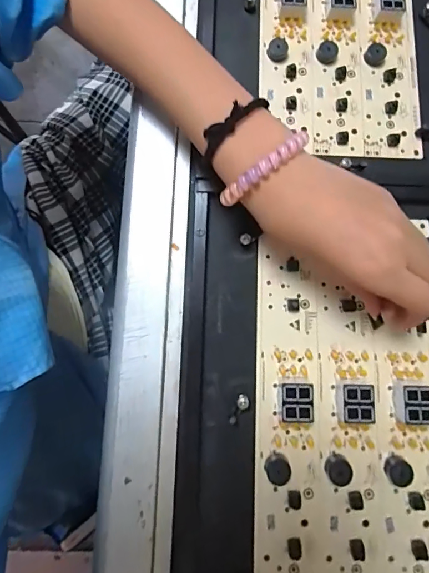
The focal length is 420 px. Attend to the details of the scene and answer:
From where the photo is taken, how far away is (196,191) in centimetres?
30.2

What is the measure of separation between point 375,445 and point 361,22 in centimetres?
32.7

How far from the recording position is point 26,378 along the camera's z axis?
286mm

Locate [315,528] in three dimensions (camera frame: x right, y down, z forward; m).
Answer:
(0.068, 0.152, 0.315)

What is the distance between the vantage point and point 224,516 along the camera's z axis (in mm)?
313

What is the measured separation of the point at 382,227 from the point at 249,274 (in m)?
0.111

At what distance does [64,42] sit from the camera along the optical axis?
1.089 metres

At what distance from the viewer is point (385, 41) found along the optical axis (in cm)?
30.9

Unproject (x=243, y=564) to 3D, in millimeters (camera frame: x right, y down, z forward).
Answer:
(20, 172, 315)

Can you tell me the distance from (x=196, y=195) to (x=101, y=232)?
27.9cm

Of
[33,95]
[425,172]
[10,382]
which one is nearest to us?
[10,382]

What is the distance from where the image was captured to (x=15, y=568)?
30.49 inches

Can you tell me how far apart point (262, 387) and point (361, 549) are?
11.7cm

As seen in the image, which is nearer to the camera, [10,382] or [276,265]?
[10,382]

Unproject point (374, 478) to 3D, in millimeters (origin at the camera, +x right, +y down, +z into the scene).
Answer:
(110, 124, 314)

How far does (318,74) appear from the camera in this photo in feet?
1.019

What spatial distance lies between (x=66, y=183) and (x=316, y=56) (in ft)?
1.114

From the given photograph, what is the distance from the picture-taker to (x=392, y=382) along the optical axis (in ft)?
1.028

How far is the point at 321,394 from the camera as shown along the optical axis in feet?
1.028

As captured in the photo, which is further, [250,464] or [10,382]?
[250,464]

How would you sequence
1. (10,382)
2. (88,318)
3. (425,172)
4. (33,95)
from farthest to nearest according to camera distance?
(33,95) → (88,318) → (425,172) → (10,382)

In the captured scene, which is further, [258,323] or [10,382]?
[258,323]
